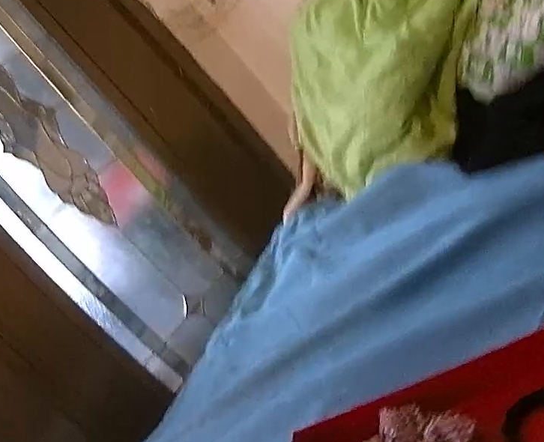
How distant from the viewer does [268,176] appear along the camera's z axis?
1.17 metres

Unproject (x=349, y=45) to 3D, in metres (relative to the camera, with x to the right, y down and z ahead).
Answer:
(0.093, -0.241, 0.582)

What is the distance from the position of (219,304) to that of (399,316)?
71.3 centimetres

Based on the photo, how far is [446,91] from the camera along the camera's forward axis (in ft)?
1.80

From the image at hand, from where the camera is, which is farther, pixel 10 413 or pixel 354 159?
pixel 10 413

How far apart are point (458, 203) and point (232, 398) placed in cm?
31.4

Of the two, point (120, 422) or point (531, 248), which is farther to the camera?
point (120, 422)

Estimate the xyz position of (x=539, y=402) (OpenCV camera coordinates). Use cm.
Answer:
(16.2, 10.3, 22.8)

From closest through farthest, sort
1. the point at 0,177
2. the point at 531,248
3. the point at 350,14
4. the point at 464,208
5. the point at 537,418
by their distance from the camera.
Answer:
the point at 537,418, the point at 531,248, the point at 464,208, the point at 350,14, the point at 0,177

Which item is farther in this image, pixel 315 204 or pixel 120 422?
pixel 120 422

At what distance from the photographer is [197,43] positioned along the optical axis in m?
1.12

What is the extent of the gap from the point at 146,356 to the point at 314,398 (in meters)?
0.67

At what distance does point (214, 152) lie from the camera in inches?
43.73

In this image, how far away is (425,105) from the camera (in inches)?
21.89

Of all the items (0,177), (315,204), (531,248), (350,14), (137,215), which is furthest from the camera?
(137,215)

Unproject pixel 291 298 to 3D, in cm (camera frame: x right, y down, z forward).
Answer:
(2.3, 9.4, 55.0)

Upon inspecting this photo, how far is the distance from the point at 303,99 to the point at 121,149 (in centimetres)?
48.4

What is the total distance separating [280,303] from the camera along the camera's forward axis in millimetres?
564

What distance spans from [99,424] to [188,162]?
0.61 m

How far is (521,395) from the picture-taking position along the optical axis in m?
0.24

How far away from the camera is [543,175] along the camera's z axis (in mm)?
405

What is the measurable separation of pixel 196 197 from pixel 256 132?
0.760 feet

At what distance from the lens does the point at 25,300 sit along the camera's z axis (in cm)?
83.6
